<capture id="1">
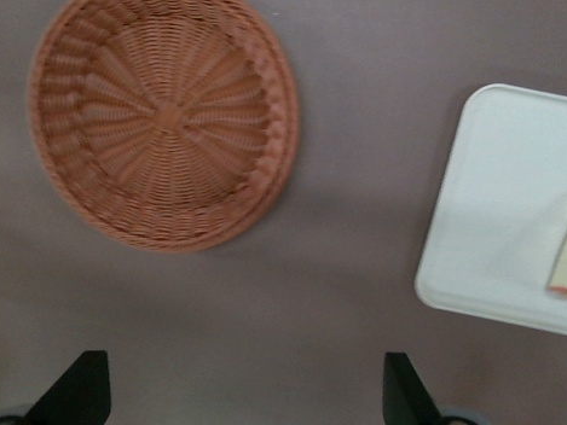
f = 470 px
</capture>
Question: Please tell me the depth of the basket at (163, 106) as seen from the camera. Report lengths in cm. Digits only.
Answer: 52.1

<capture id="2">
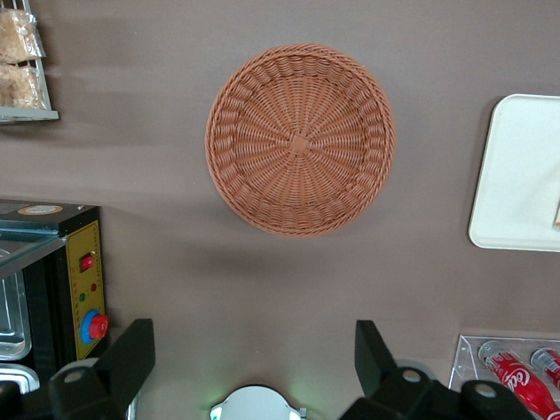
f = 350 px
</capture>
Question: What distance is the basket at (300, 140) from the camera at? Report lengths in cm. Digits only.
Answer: 57.4

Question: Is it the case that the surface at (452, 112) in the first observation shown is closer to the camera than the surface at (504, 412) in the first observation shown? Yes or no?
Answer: yes

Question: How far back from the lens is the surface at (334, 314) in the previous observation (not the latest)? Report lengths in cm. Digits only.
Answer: 58.9

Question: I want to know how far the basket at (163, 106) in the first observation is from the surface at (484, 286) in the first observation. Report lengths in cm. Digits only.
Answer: 42.9

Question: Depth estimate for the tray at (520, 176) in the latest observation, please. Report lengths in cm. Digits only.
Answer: 59.4

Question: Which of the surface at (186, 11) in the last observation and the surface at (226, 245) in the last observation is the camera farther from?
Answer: surface at (226, 245) in the last observation

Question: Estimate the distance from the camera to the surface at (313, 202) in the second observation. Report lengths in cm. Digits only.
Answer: 59.7

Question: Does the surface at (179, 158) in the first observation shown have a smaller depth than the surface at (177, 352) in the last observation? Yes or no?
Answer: yes

